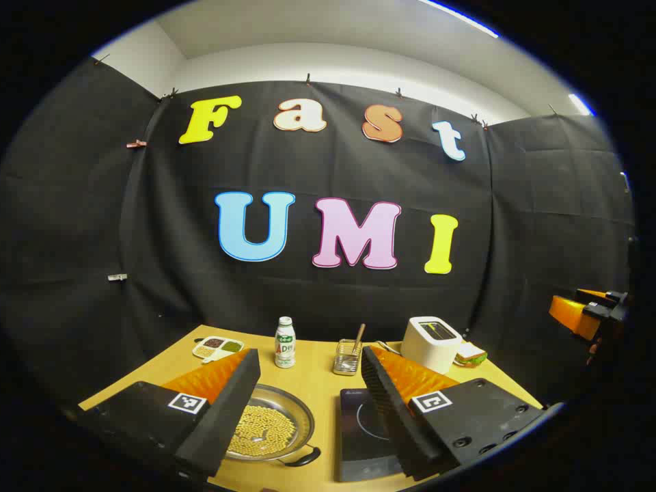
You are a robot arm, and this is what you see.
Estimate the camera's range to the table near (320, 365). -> about 25 inches
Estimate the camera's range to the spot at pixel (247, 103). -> about 32 inches
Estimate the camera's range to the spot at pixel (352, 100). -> about 34 inches
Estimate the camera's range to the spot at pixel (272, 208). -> about 34 inches
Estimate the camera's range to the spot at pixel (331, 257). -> about 35 inches
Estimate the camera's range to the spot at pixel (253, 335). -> about 31 inches
